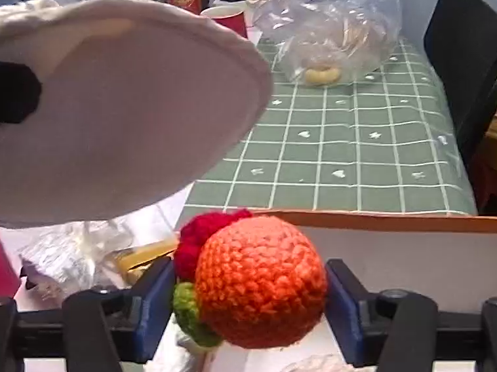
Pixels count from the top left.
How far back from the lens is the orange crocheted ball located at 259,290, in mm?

125 mm

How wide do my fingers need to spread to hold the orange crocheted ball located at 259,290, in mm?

37 mm

